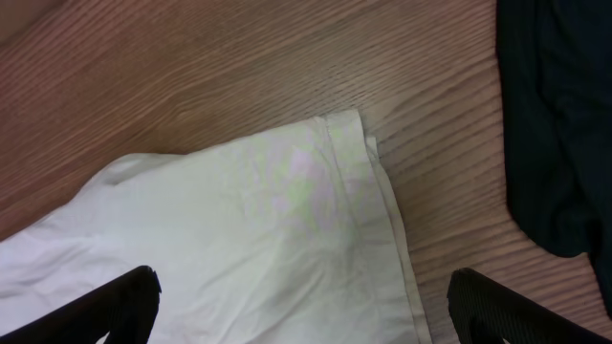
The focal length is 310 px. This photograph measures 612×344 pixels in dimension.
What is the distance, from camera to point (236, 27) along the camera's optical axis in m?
0.295

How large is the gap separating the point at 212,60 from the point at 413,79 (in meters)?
0.188

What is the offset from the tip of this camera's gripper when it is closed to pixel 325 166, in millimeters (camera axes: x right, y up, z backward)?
(20, 38, -184)

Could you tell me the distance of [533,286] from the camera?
0.247 m

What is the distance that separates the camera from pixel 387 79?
0.882 ft

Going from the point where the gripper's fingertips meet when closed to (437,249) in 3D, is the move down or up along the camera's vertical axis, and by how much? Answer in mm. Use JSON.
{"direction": "down", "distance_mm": 32}

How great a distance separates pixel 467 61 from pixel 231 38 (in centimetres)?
21.2

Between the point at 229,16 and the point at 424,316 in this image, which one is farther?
the point at 229,16

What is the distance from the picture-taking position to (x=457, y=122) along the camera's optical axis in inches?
10.16

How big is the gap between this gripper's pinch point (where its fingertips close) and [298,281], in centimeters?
20.1

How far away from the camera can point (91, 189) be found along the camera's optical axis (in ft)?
0.968

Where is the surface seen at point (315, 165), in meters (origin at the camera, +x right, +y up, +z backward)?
(0.011, 0.004, -0.280)

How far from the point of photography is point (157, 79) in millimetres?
311

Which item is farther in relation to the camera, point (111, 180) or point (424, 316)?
point (111, 180)

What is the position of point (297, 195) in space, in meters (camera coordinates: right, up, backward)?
(-0.005, -0.022, -0.282)

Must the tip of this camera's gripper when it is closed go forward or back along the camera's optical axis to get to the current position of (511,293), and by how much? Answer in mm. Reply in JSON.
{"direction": "back", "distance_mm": 22}

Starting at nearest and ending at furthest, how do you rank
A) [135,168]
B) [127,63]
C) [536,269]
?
[536,269], [135,168], [127,63]

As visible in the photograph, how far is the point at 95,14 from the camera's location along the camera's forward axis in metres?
0.325

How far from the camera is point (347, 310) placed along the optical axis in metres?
0.276

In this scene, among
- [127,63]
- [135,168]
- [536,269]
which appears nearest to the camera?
[536,269]

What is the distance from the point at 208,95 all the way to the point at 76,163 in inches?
6.64

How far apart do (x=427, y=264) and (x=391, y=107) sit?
138mm

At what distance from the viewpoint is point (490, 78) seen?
0.253 m

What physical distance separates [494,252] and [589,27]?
18.0cm

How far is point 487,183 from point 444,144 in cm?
4.7

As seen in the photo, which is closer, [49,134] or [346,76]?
[346,76]

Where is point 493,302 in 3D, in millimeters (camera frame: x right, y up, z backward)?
(45, -31, -73)
